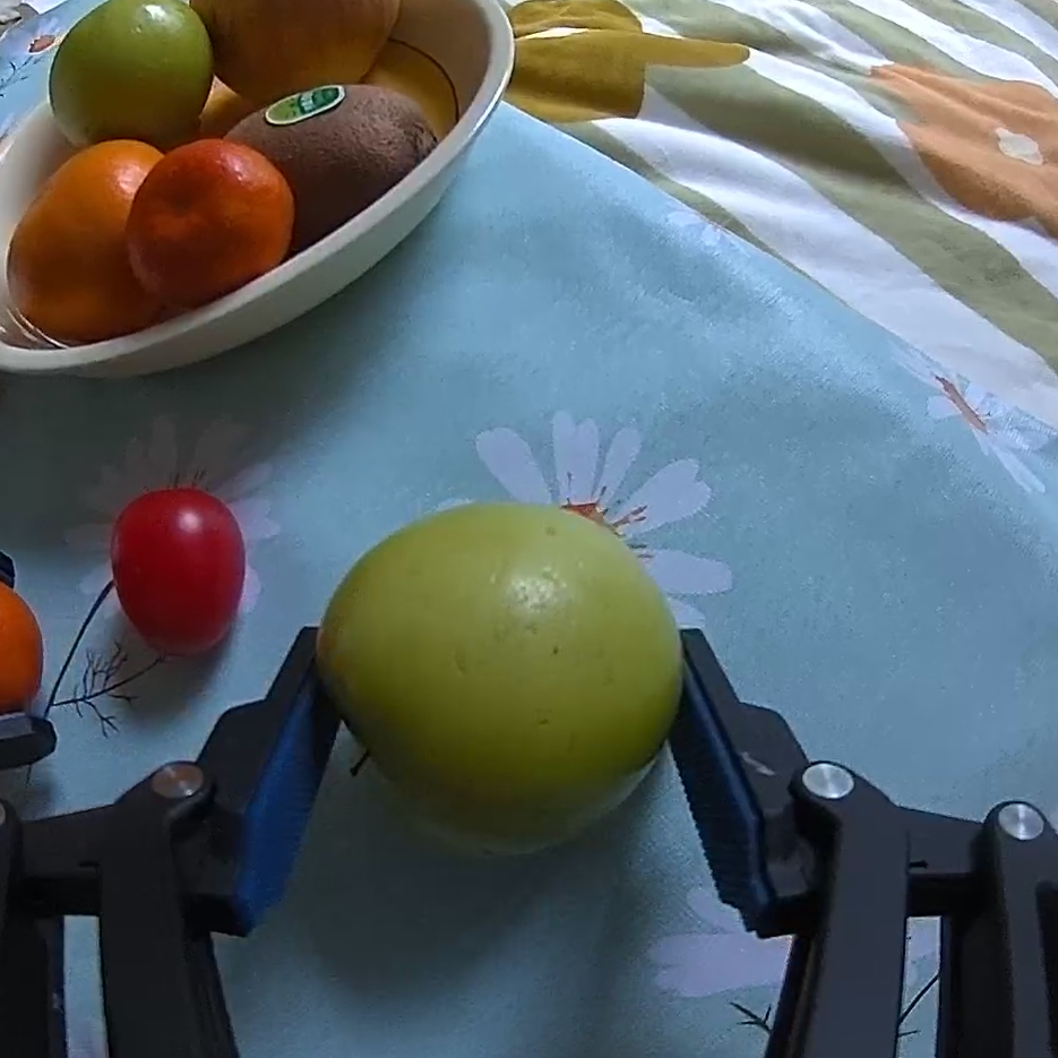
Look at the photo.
### If depth is the z coordinate along the optical axis, pointing away from the lens, is the depth of the kiwi near x=340, y=145 lower than that of the green apple near x=497, y=651?
No

### After spinning the image half a turn, is the pale blue daisy-print cloth near x=969, y=610 on the right-hand side?
No

